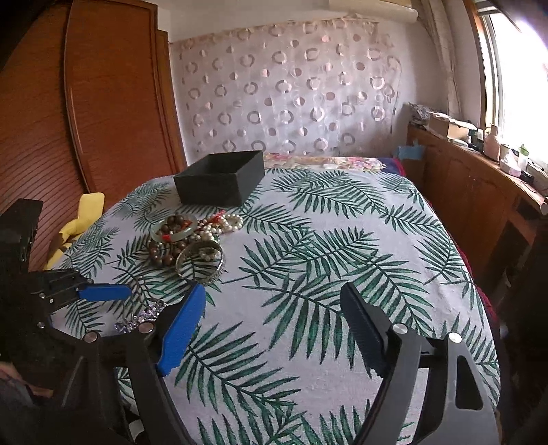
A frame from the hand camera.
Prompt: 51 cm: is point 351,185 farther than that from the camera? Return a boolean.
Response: false

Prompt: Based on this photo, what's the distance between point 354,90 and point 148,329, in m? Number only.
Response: 2.22

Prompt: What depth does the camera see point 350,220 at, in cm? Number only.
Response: 27

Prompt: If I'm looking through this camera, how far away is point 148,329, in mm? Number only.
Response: 69

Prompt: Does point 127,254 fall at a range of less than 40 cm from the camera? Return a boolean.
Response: true

